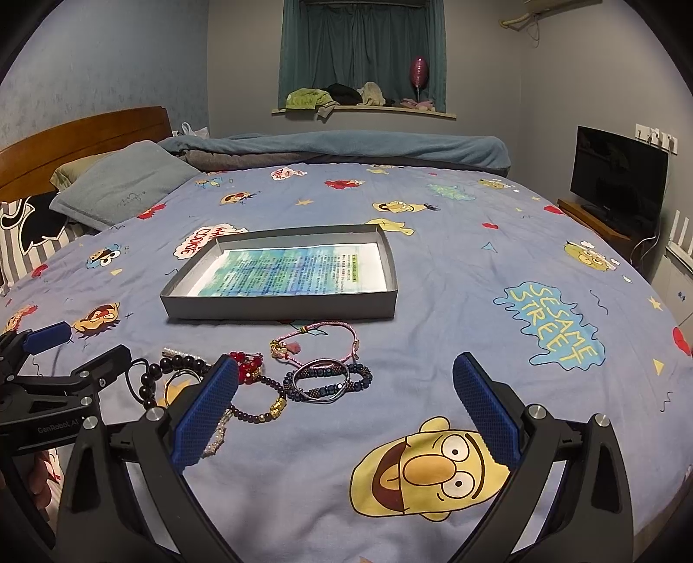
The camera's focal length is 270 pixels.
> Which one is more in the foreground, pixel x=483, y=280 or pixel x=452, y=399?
Pixel x=452, y=399.
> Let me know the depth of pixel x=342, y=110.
Approximately 195.3 cm.
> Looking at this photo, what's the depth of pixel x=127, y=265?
Approximately 42.0 cm.
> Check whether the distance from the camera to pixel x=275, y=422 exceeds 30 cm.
No.
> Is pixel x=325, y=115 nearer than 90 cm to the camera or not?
No.
